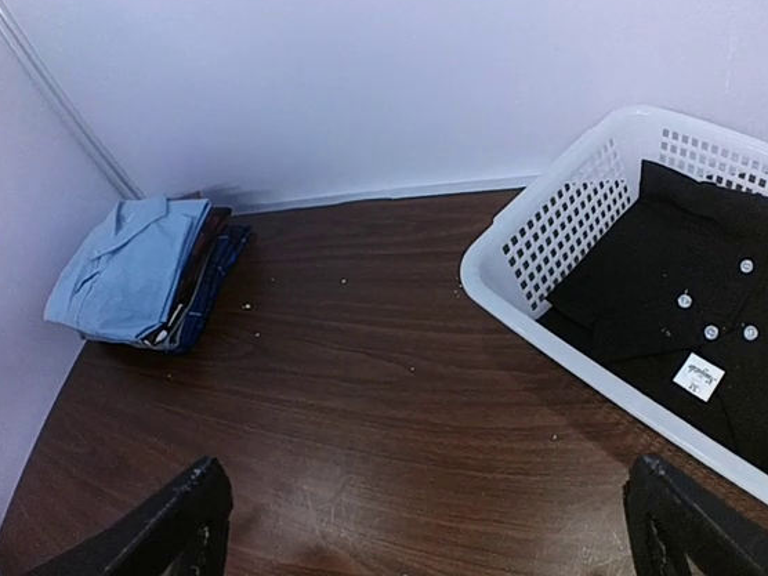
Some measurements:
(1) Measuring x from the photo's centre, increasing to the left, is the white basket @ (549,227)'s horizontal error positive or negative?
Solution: negative
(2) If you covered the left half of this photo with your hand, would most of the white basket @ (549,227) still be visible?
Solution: yes
